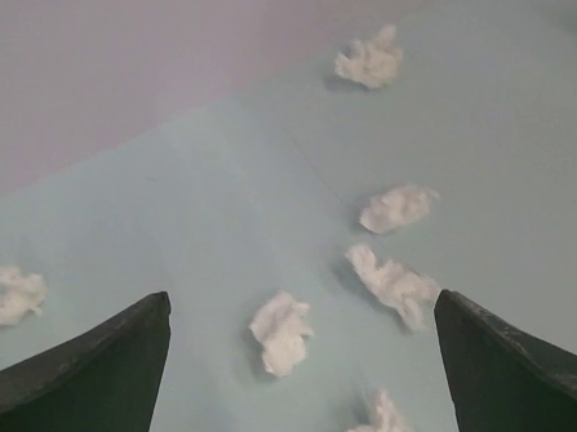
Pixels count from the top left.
> Estimate the distance from the camera to the spot at pixel [54, 253]. Give it in centimetres. No need to be exact. Answer in JSON.
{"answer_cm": 48}
> Estimate the distance from the camera to the spot at pixel [487, 80]. Give it in centimetres. No need to be exact. Answer in JSON.
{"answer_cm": 51}
> Estimate the distance from the camera to the spot at pixel [316, 213]. Give it in centimetres. No need to be exact. Answer in JSON.
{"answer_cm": 45}
> Estimate the distance from the camera to the spot at pixel [154, 218]. Give it in centimetres. No need to be exact. Answer in JSON.
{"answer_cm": 48}
> Estimate the distance from the camera to the spot at pixel [145, 405]. Give it in centimetres. No need to be exact. Answer in JSON.
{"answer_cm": 13}
